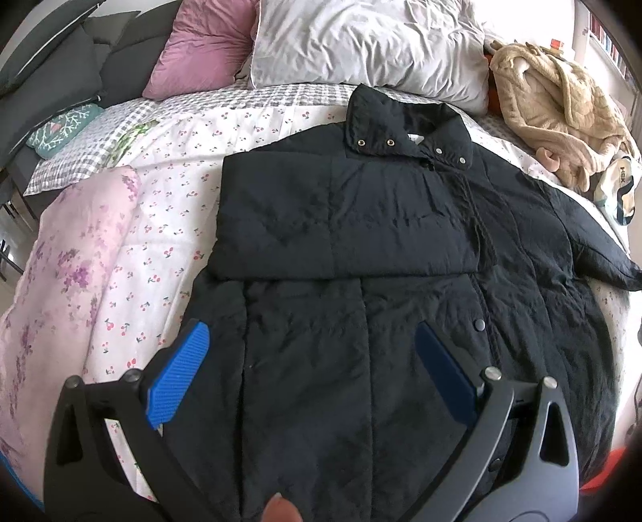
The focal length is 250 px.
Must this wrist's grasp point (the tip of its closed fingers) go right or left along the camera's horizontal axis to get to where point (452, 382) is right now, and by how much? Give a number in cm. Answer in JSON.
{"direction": "right", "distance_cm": 5.2}

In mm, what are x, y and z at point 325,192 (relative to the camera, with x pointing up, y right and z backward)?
(80, 16, -294)

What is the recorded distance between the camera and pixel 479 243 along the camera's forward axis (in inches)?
10.36

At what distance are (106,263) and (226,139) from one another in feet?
0.939

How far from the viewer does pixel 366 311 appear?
8.78 inches

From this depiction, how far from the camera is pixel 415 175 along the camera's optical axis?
311 millimetres

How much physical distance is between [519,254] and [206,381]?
1.337ft

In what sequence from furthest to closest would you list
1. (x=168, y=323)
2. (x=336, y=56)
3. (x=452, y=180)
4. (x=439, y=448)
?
(x=336, y=56)
(x=452, y=180)
(x=168, y=323)
(x=439, y=448)

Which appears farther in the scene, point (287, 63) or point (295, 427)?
point (287, 63)

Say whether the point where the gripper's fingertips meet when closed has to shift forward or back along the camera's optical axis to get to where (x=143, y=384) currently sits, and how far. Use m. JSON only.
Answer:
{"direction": "back", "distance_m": 0.072}

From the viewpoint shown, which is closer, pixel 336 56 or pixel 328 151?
pixel 328 151

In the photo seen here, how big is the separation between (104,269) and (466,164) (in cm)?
56.2

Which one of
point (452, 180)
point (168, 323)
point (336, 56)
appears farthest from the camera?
point (336, 56)

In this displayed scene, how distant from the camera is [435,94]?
52.7 centimetres

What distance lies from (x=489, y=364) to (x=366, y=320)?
0.451 feet

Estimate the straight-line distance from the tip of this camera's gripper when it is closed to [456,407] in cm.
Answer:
8.5

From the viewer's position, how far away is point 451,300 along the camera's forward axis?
0.222 metres

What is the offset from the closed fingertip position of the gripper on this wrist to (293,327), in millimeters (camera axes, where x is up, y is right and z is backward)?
(-27, -16, -81)

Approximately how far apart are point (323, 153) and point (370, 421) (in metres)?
0.342

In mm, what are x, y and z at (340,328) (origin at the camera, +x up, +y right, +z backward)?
(-63, 25, -213)

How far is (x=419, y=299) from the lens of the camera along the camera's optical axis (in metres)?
0.229

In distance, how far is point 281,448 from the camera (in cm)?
14.5

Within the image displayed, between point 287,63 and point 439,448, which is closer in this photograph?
point 439,448

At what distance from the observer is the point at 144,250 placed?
27.9 cm

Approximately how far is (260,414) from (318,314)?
0.103 m

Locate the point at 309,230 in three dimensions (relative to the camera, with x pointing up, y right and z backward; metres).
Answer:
(0.029, -0.004, -0.264)

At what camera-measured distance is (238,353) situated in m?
0.195
